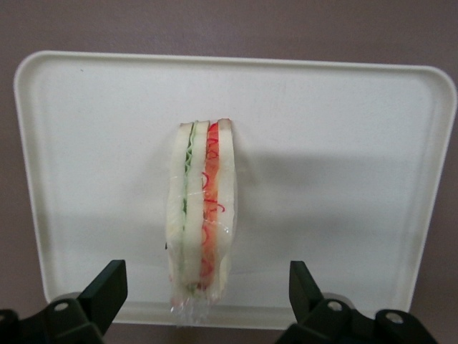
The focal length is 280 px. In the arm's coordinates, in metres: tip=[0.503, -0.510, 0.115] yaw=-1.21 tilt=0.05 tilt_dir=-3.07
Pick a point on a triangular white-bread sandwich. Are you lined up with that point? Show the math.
Triangular white-bread sandwich: at (202, 214)
Going straight down, the gripper lands at: (213, 247)
Error right in the picture ≈ -0.009 m
Error up in the picture ≈ 0.017 m
Picture right, in the arm's axes = (cos(yaw), sin(yaw)) = (cos(-1.21), sin(-1.21)) = (0.353, -0.936)
Picture up, in the arm's axes = (-sin(yaw), cos(yaw)) = (0.936, 0.353)
Move = error right * picture right + error up * picture up = -0.009 * (0.353, -0.936) + 0.017 * (0.936, 0.353) = (0.013, 0.014) m
Goal = tip + move = (0.503, -0.510) + (0.013, 0.014) = (0.516, -0.496) m
Length of the move = sqrt(0.013^2 + 0.014^2) = 0.019 m
Lined up (within 0.02 m)? 0.019 < 0.02, so yes
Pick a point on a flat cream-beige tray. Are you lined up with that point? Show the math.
Flat cream-beige tray: at (344, 142)
Going straight down, the gripper lands at: (213, 247)
Error right in the picture ≈ 0.117 m
Error up in the picture ≈ 0.060 m
Picture right, in the arm's axes = (cos(yaw), sin(yaw)) = (cos(-1.21), sin(-1.21)) = (0.353, -0.936)
Picture up, in the arm's axes = (-sin(yaw), cos(yaw)) = (0.936, 0.353)
Move = error right * picture right + error up * picture up = 0.117 * (0.353, -0.936) + 0.060 * (0.936, 0.353) = (0.097, -0.088) m
Goal = tip + move = (0.503, -0.510) + (0.097, -0.088) = (0.600, -0.598) m
Length of the move = sqrt(0.097^2 + (-0.088)^2) = 0.131 m
Lined up (within 0.02 m)? 0.131 >= 0.02, so no
